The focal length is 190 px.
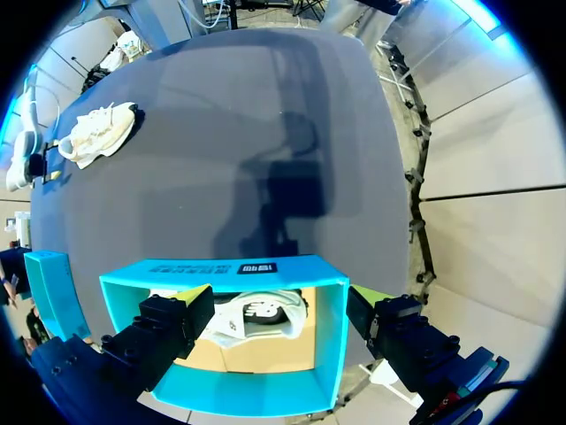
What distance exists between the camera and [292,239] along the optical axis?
1.121 feet

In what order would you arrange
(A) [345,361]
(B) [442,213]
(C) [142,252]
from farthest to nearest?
(B) [442,213] > (A) [345,361] > (C) [142,252]

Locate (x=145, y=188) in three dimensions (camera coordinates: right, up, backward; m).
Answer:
(-0.289, 0.061, -0.318)

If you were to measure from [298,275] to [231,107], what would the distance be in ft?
1.13

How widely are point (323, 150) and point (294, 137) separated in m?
0.06

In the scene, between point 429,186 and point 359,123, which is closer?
point 359,123

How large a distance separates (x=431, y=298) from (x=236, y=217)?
1.67 m

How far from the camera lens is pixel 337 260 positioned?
0.35 metres

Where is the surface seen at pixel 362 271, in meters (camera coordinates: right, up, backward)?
(0.168, -0.113, -0.353)

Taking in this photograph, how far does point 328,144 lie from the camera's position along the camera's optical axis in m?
0.35

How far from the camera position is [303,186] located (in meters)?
0.34

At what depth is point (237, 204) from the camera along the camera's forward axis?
13.15 inches

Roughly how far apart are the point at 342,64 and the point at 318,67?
0.08m

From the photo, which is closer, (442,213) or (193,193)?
(193,193)

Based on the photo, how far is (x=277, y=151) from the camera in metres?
0.34

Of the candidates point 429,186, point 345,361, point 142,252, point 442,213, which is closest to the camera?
point 142,252

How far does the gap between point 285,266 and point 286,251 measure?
0.07 m

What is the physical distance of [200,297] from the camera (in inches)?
3.45

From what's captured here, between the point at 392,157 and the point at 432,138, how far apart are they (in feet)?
4.33

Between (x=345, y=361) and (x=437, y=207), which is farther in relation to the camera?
(x=437, y=207)

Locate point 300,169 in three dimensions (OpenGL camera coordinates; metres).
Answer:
(0.035, 0.089, -0.344)

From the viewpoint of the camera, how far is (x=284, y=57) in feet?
1.13

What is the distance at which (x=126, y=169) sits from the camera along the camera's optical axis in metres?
0.31
